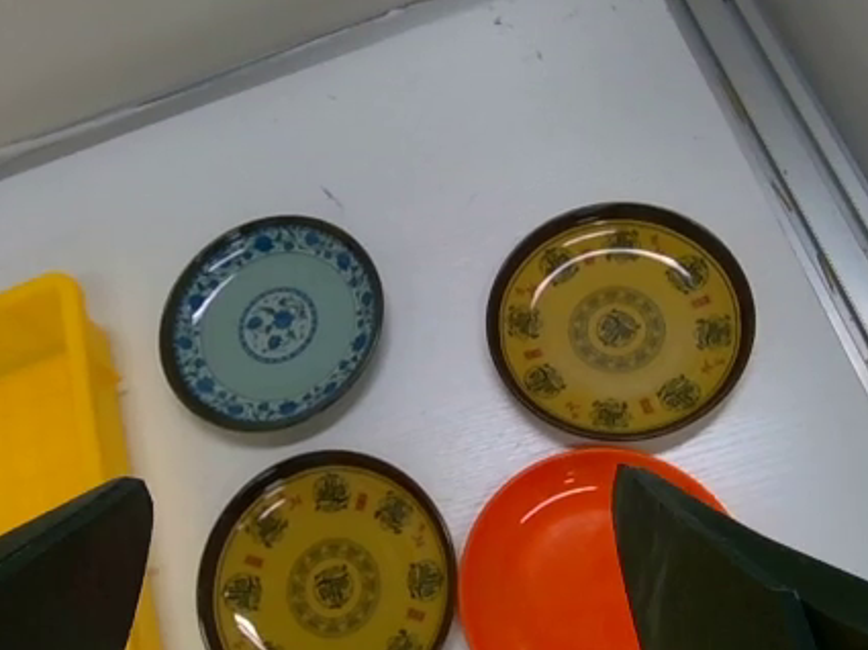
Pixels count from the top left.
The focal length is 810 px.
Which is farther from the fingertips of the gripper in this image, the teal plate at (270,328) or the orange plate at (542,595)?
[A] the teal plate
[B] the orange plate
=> [A]
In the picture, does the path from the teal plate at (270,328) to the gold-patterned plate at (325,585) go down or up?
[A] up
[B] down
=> [B]
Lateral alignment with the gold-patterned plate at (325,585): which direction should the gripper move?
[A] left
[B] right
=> [A]
